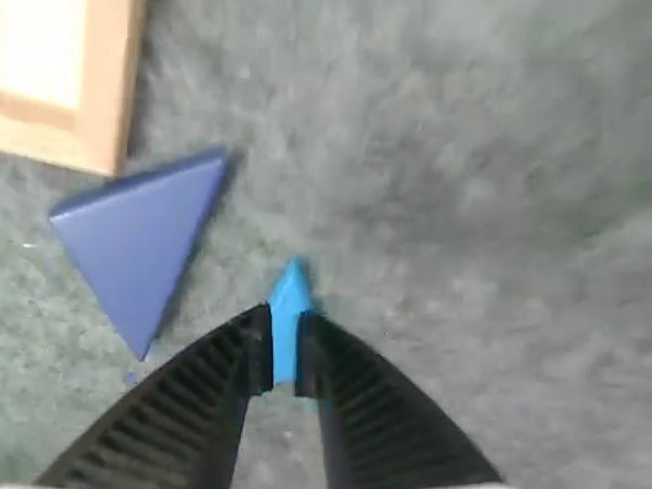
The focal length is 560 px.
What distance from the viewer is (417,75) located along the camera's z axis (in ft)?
0.420

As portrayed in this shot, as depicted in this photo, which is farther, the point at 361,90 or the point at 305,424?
the point at 305,424

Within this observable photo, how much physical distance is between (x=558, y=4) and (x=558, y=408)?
0.379 ft

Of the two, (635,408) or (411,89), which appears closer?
(411,89)

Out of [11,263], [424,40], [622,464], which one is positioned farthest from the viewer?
[622,464]

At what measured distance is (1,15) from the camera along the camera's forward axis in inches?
4.58

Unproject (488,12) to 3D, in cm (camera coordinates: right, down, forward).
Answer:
(3.5, -5.0, 12.2)

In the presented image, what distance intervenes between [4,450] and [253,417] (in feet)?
0.283

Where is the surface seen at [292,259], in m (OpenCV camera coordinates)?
(-0.009, 0.004, 0.150)

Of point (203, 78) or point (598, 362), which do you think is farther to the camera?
point (598, 362)

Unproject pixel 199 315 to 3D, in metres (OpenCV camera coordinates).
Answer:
(-0.036, 0.020, 0.159)

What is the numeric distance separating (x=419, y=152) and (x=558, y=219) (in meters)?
0.040

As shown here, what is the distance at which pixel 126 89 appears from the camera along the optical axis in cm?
12.2

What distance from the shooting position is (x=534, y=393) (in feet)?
0.564

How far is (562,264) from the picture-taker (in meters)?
0.151

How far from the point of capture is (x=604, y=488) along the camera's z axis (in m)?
0.190

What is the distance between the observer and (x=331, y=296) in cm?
15.6

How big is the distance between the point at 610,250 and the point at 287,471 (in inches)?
4.73

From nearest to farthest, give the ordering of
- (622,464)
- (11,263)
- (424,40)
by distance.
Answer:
(424,40), (11,263), (622,464)

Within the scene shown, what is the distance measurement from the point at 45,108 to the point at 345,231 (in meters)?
0.078

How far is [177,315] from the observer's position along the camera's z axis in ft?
0.521

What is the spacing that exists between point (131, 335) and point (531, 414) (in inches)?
4.76

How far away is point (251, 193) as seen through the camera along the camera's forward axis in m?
0.141
